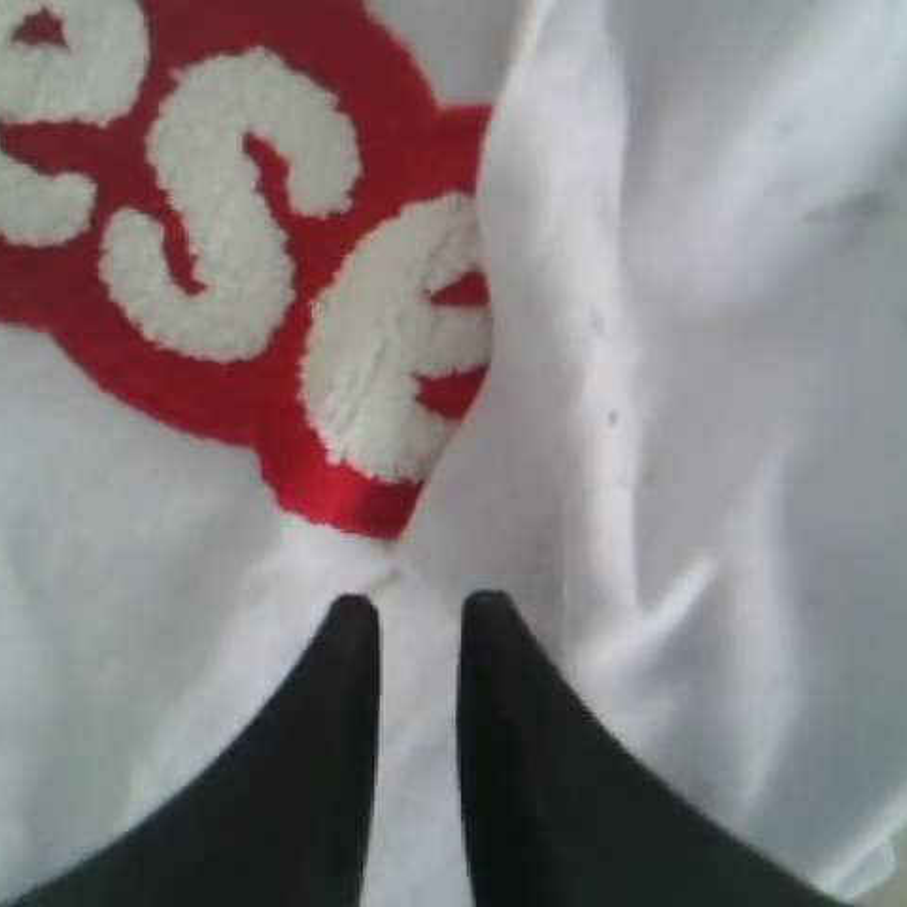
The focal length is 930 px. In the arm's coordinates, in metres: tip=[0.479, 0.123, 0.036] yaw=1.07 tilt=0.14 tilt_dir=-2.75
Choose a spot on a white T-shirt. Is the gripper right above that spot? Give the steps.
White T-shirt: pixel (739, 463)
Spot straight below the gripper: (440, 570)
Error right in the image ~ 0.045 m
Error up in the image ~ 0.019 m
Image right, in the arm's axes = (cos(yaw), sin(yaw)) = (cos(1.07), sin(1.07)) = (0.480, 0.877)
Image up, in the arm's axes = (-sin(yaw), cos(yaw)) = (-0.877, 0.480)
Move = error right * image right + error up * image up = 0.045 * (0.480, 0.877) + 0.019 * (-0.877, 0.480) = (0.005, 0.049) m
New position = tip + move = (0.479, 0.123) + (0.005, 0.049) = (0.484, 0.172) m
Length of the move = sqrt(0.005**2 + 0.049**2) = 0.049 m
Lined up (within 0.02 m)? 0.049 >= 0.02, so no
